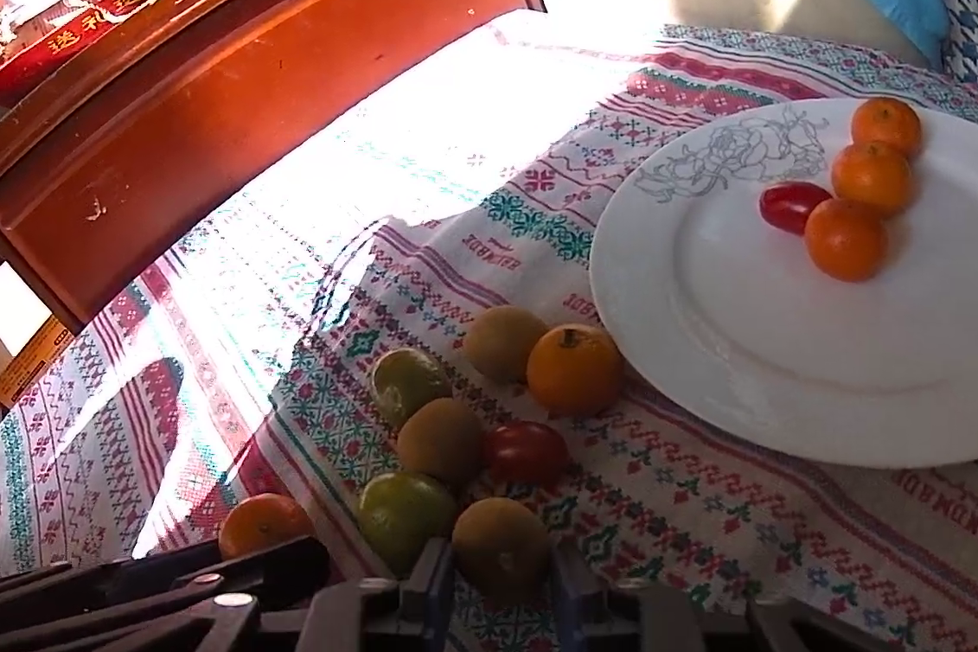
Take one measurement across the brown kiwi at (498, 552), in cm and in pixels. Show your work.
Actual size ≈ 2.1 cm
Opposite edges: (470, 584), (534, 514)
Apparent size = √((534 − 470)² + (584 − 514)²) = 95 px
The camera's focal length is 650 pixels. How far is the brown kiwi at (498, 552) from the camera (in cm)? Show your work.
Depth = focal length × actual size / apparent size = 650 × 2.1 / 95 = 14.4 cm
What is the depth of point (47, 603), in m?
0.15
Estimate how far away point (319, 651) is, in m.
0.07
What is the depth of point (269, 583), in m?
0.16
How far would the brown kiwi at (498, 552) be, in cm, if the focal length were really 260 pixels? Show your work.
Depth = focal length × actual size / apparent size = 260 × 2.1 / 95 = 5.7 cm
